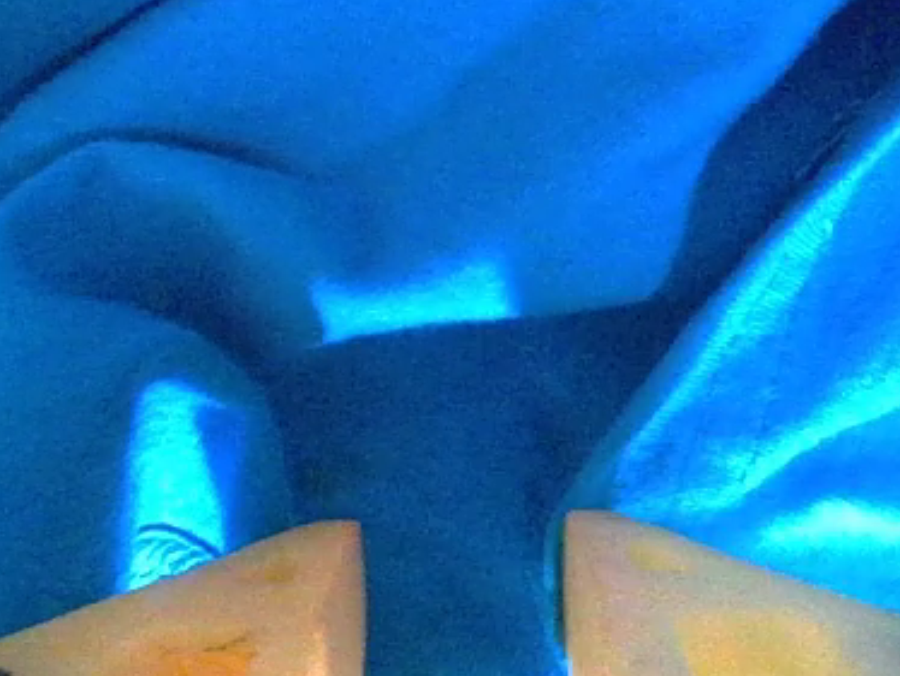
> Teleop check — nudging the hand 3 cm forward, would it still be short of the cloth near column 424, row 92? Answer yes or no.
No
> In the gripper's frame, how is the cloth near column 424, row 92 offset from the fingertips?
Left by 0.4 cm, up by 4.3 cm, forward by 1.8 cm
